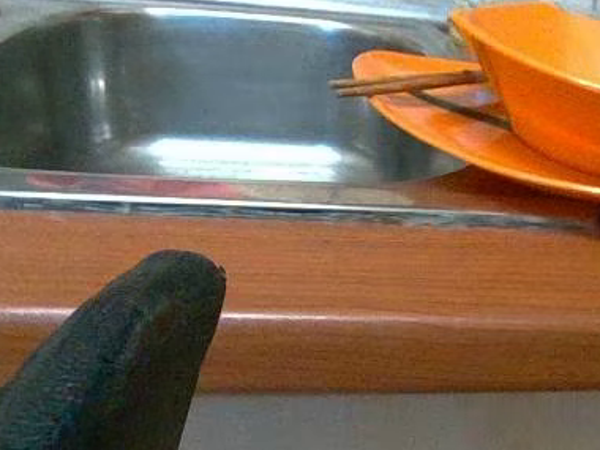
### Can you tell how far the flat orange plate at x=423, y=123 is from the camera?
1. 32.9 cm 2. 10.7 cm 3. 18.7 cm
1.

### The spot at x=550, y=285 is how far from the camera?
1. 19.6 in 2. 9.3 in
2.

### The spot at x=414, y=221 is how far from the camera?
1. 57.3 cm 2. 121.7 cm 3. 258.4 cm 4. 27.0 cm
4.

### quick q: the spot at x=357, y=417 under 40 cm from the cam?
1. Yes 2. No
1.

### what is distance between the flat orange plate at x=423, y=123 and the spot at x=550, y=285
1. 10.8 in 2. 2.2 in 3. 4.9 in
3.

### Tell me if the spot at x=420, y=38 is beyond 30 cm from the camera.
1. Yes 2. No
1.

